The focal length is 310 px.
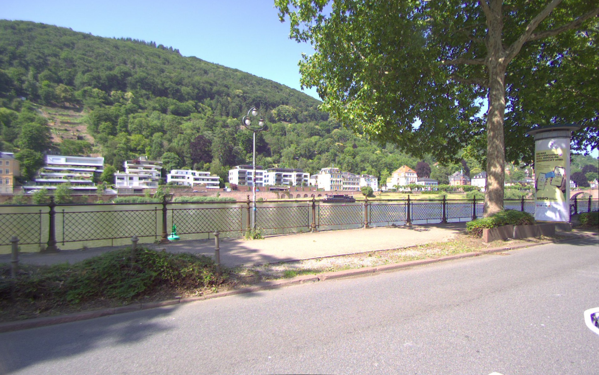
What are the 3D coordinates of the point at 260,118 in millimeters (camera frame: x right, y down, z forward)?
(-1281, -2144, 9635)

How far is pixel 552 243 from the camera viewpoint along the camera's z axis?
31.9ft

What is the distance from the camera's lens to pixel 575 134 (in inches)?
928

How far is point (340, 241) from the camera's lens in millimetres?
8887

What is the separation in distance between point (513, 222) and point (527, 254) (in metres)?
2.70

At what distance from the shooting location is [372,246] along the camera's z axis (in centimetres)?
842

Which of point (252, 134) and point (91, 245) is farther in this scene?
point (252, 134)

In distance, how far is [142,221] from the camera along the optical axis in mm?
8446

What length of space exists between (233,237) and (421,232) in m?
6.43

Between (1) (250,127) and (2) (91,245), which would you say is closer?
(2) (91,245)

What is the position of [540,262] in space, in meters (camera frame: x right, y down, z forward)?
(5.30, 1.56, 6.82)

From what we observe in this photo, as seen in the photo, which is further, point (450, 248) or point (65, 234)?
point (450, 248)

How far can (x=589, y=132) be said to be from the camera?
26140 millimetres

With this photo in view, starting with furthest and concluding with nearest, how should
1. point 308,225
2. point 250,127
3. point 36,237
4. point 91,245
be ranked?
point 308,225, point 250,127, point 91,245, point 36,237

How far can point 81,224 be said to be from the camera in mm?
7619

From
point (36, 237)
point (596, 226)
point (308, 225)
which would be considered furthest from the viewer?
point (596, 226)

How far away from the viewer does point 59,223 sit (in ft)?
24.4

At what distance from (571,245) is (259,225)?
31.0 ft

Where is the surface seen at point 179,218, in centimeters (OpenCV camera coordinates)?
(-354, 81, 887)

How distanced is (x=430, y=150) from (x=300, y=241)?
45.3ft

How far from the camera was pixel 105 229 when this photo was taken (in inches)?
316

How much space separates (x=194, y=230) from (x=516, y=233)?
10513mm

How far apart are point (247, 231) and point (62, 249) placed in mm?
4608
